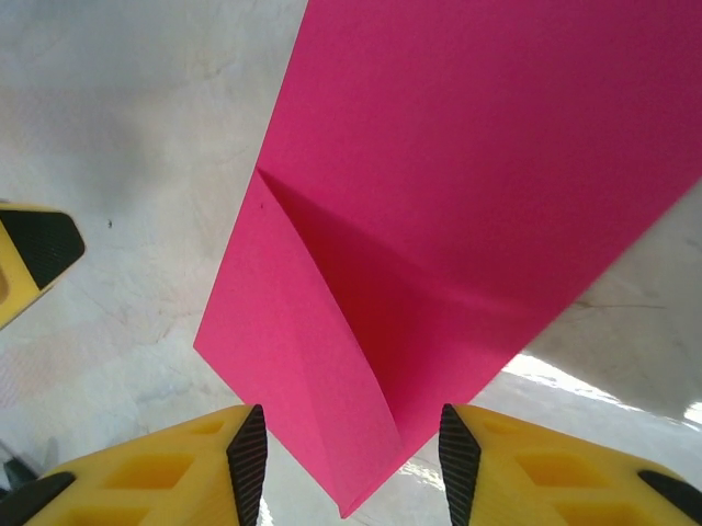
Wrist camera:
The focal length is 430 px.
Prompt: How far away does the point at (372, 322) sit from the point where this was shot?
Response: The camera is 13.0 cm from the point at (372, 322).

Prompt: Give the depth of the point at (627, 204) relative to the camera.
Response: About 8.6 cm.

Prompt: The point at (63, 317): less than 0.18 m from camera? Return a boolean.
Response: false

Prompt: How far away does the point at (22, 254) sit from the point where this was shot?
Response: Depth: 14.1 cm.

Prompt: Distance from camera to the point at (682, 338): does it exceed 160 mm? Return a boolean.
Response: false

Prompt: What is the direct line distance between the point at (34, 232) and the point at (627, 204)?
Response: Straight line: 16.9 cm.

